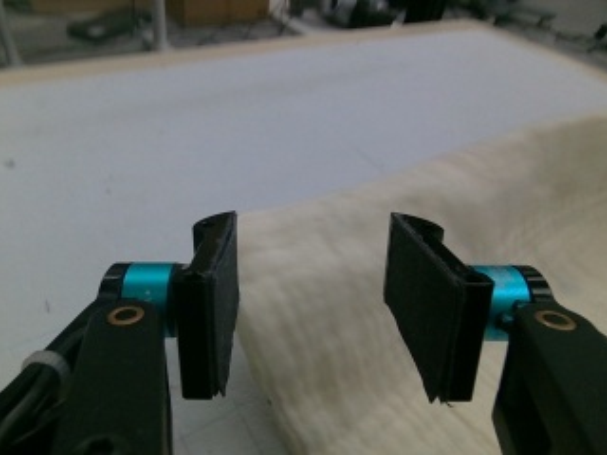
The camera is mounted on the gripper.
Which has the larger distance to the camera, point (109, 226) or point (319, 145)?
Point (319, 145)
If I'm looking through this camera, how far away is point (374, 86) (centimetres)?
34.4 cm
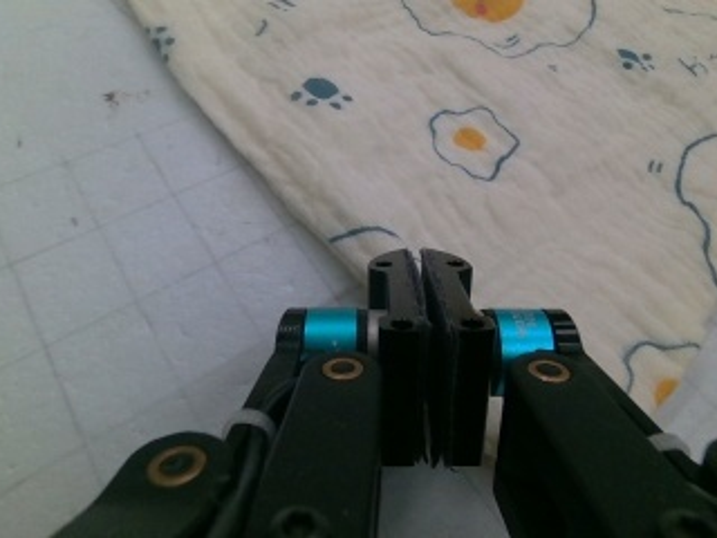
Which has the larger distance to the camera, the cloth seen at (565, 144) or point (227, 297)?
The cloth seen at (565, 144)
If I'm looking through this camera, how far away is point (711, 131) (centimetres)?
16.5 cm
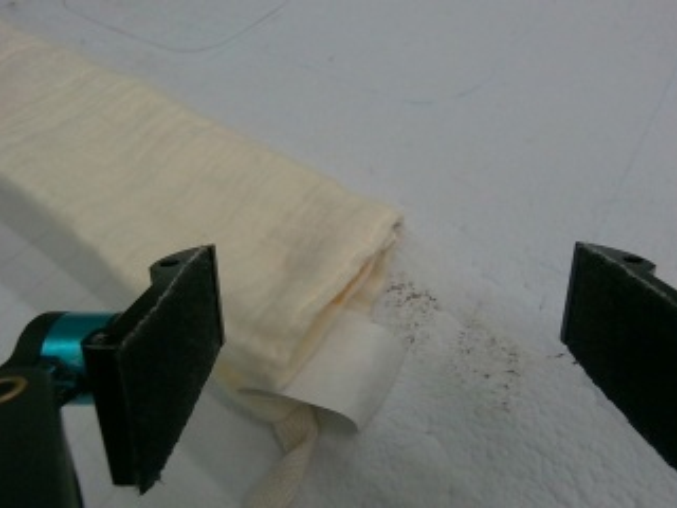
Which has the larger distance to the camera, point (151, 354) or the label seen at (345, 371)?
The label seen at (345, 371)
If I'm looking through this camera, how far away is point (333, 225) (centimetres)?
15.7 cm
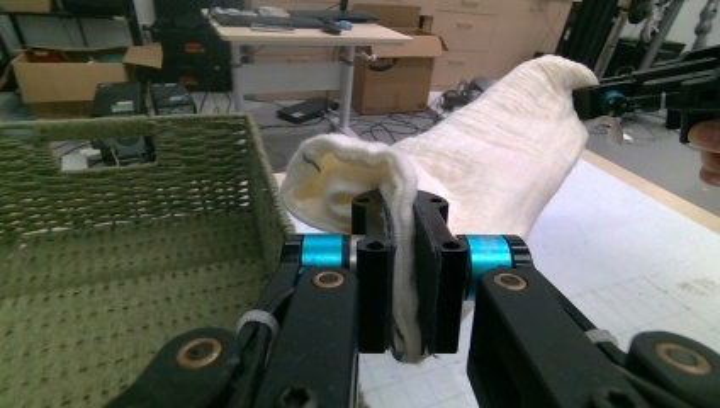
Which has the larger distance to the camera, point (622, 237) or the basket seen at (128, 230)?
Point (622, 237)
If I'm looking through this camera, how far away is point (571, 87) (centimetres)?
27.9 cm
